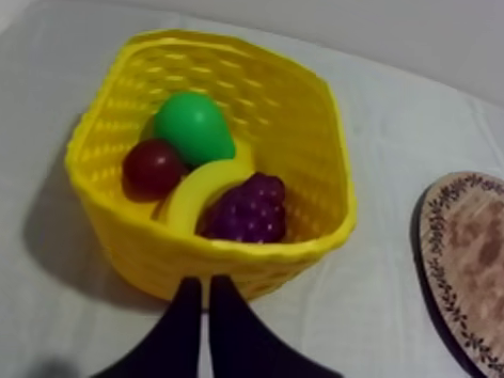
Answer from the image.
Going by the image alone, is the small red fruit seen at (151, 167) on the right or the left of the grapes?
1. right 2. left
2.
To bring the pear over to the grapes, does the robot need to move it down or up in the image?
1. down 2. up
1.
Is the 4.2 inches finger gap too small to fit the small red fruit seen at (151, 167)?
1. Yes 2. No
2.
